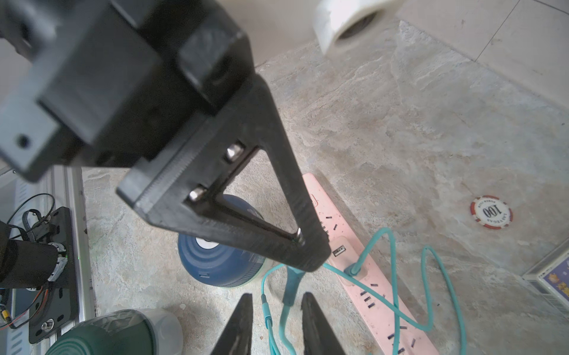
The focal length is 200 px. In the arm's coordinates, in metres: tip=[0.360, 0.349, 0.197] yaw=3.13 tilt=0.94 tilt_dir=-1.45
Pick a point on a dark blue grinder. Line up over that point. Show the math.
Dark blue grinder: pixel (220, 261)
Where the gripper would land: (301, 298)
Error right in the picture ≈ -0.062 m
Error up in the picture ≈ 0.026 m
Picture right, in the arm's axes = (cos(yaw), sin(yaw)) = (cos(3.13), sin(3.13)) = (-1.000, 0.012)
Picture up, in the arm's axes = (-sin(yaw), cos(yaw)) = (-0.012, -1.000)
Move = error right * picture right + error up * picture up = -0.062 * (-1.000, 0.012) + 0.026 * (-0.012, -1.000) = (0.062, -0.027) m
Target = tip + move = (0.360, 0.349) + (0.062, -0.027) = (0.422, 0.322) m
Distance to move = sqrt(0.062^2 + (-0.027)^2) = 0.068 m
Lined up to begin with (within 0.02 m)? 0.068 >= 0.02, so no
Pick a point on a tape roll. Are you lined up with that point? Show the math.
Tape roll: pixel (347, 18)
Where the gripper would land: (301, 298)
Error right in the picture ≈ 0.041 m
Error up in the picture ≈ 0.104 m
Picture right, in the arm's axes = (cos(yaw), sin(yaw)) = (cos(3.13), sin(3.13)) = (-1.000, 0.012)
Picture up, in the arm's axes = (-sin(yaw), cos(yaw)) = (-0.012, -1.000)
Move = error right * picture right + error up * picture up = 0.041 * (-1.000, 0.012) + 0.104 * (-0.012, -1.000) = (-0.042, -0.104) m
Target = tip + move = (0.360, 0.349) + (-0.042, -0.104) = (0.318, 0.245) m
Distance to move = sqrt((-0.042)^2 + (-0.104)^2) = 0.112 m
Lined up (within 0.02 m)? 0.112 >= 0.02, so no
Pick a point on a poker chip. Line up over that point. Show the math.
Poker chip: pixel (491, 211)
Where the gripper would land: (301, 298)
Error right in the picture ≈ 0.240 m
Error up in the picture ≈ 0.092 m
Picture right, in the arm's axes = (cos(yaw), sin(yaw)) = (cos(3.13), sin(3.13)) = (-1.000, 0.012)
Picture up, in the arm's axes = (-sin(yaw), cos(yaw)) = (-0.012, -1.000)
Move = error right * picture right + error up * picture up = 0.240 * (-1.000, 0.012) + 0.092 * (-0.012, -1.000) = (-0.241, -0.089) m
Target = tip + move = (0.360, 0.349) + (-0.241, -0.089) = (0.119, 0.260) m
Distance to move = sqrt((-0.241)^2 + (-0.089)^2) = 0.257 m
Lined up to begin with (within 0.02 m)? 0.257 >= 0.02, so no
